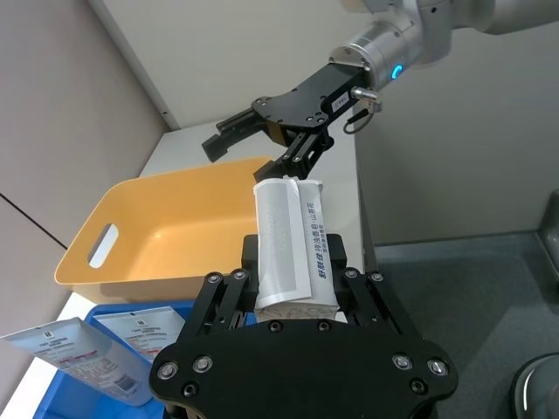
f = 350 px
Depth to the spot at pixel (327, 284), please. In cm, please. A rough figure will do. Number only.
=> 15
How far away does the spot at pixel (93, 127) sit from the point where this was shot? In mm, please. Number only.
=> 746
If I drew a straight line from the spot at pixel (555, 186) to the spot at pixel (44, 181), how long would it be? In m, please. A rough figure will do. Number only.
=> 1.33
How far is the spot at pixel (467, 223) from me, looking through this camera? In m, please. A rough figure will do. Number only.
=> 1.16
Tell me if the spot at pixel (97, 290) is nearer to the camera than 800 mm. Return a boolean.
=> True
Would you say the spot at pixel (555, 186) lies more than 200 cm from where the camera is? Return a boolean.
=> False
